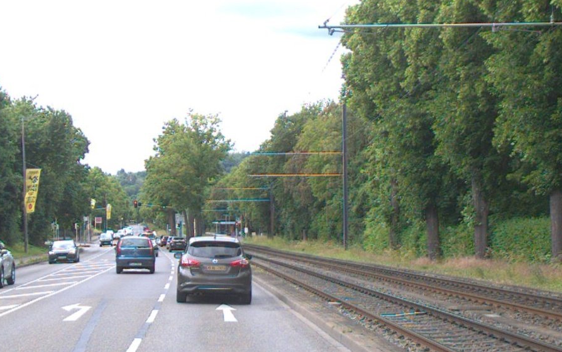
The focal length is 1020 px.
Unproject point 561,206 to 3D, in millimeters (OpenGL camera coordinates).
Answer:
(9161, -970, -33705)

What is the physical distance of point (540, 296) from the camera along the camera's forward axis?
85.0 ft

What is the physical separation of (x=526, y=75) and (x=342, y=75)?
2499 cm

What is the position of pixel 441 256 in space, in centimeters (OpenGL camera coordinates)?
(779, -375, -4962)

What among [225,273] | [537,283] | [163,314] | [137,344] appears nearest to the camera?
[137,344]

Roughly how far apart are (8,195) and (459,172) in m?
42.5

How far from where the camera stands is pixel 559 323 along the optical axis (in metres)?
18.7

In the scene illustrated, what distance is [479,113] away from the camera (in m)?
40.4

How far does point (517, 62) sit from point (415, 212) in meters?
16.2

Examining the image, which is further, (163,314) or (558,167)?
(558,167)

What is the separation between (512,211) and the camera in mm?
43744

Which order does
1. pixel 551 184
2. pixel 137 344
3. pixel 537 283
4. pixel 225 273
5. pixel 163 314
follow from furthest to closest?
1. pixel 551 184
2. pixel 537 283
3. pixel 225 273
4. pixel 163 314
5. pixel 137 344

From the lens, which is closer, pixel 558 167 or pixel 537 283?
pixel 537 283

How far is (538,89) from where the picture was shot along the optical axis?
1308 inches

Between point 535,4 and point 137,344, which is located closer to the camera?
point 137,344

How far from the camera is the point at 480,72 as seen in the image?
3929cm

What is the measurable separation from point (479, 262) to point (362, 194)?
37371 mm

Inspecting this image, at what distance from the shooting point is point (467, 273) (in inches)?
1478

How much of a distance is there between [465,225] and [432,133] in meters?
4.65

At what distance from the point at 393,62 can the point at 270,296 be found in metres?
23.6

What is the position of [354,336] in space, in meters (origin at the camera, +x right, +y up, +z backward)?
(1.04, -2.18, -14.46)

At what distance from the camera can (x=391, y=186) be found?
57914 mm

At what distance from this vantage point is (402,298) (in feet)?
91.6
